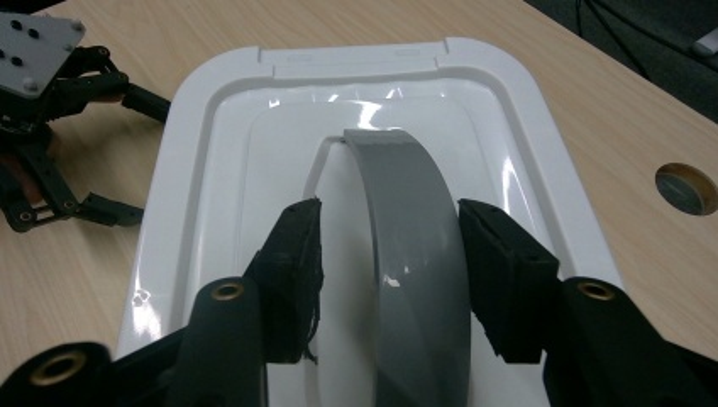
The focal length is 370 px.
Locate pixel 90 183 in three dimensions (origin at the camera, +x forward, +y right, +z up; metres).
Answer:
(0.298, -0.218, 0.015)

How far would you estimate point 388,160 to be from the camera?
100 mm

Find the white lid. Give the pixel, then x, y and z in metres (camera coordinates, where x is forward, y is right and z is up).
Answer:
[210, 170], at (0.156, -0.063, 0.014)

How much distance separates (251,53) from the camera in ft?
0.582

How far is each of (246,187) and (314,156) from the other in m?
0.031

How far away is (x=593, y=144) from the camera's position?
317mm

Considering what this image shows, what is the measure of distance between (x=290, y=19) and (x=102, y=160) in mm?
227

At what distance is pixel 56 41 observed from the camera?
20.5cm

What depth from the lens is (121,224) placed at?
0.851 ft

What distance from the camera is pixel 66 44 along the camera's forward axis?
20.7cm

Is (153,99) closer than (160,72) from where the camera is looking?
Yes

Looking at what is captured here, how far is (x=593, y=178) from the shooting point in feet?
0.990

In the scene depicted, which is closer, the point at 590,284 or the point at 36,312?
the point at 590,284

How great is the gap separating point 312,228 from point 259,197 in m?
0.073

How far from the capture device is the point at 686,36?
4.231 feet

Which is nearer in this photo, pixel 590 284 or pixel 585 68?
pixel 590 284

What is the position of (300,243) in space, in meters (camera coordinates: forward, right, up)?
(0.076, -0.012, -0.008)

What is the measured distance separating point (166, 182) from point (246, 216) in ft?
0.115
